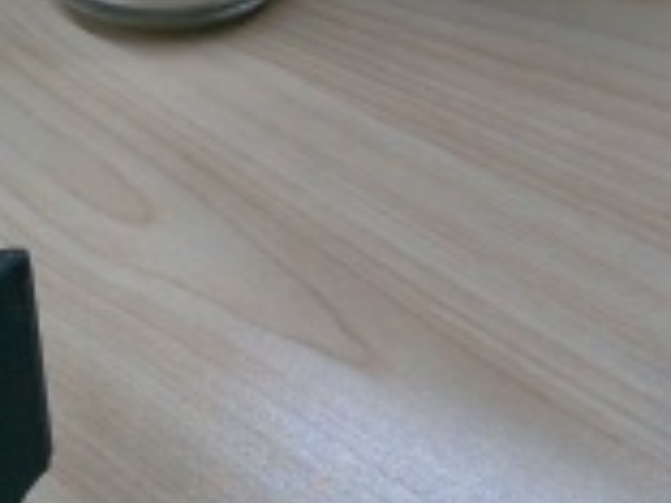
the point at (462, 453) depth from viewpoint	11.8 centimeters
farthest of the point at (92, 449) and the point at (316, 79)	the point at (316, 79)
camera depth of the point at (70, 53)	16.9 centimeters
the point at (70, 53) to the point at (462, 453) straight line	10.2 centimeters
farther from camera (the point at (660, 320) vs the point at (131, 79))	the point at (131, 79)
d(the point at (316, 79), the point at (92, 449))	7.9 centimeters
